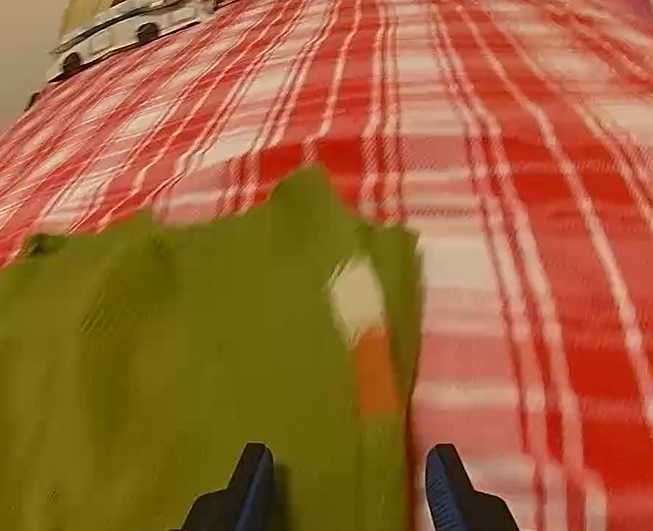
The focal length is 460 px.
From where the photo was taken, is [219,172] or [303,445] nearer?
[303,445]

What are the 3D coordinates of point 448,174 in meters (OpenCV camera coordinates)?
(0.074, -0.057, 0.270)

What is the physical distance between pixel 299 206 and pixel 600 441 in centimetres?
18.0

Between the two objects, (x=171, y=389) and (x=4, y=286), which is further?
(x=4, y=286)

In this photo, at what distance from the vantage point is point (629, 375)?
15.2 cm

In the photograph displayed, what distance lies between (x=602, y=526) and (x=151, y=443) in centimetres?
16.6

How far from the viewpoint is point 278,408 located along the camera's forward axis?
14.7cm

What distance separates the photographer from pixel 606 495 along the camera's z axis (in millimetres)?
118

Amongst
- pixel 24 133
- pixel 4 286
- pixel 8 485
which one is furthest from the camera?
pixel 24 133

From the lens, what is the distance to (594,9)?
636 millimetres

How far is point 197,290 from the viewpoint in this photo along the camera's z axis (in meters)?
0.219

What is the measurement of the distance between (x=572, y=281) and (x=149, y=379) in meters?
0.198

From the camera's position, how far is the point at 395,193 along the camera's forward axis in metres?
0.266

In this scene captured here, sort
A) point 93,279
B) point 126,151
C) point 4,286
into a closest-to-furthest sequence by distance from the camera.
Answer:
point 93,279, point 4,286, point 126,151

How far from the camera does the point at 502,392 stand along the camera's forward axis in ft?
0.528

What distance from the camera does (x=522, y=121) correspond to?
0.303m

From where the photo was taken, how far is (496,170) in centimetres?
26.2

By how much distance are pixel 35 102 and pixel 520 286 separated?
1394mm

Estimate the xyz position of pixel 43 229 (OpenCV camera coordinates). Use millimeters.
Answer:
(-268, -45, 371)

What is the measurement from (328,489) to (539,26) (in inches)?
25.77

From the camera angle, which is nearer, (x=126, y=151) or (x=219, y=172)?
(x=219, y=172)

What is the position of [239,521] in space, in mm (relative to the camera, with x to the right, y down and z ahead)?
(-17, 48, 75)

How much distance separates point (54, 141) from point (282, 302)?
65.3 cm
